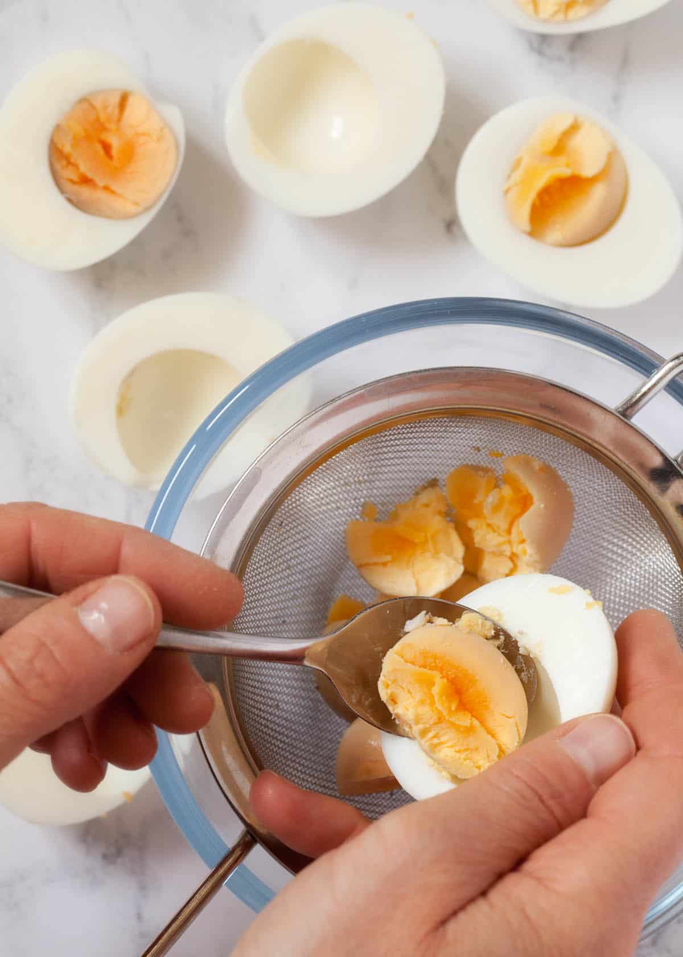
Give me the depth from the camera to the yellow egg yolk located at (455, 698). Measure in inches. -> It's about 9.8 in away.
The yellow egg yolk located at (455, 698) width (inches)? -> That'd be about 1.2 in.
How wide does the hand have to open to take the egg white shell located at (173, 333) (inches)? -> My estimate is 1.9 in.
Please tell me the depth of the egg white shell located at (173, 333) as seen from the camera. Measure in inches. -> Maybe 11.7 in.
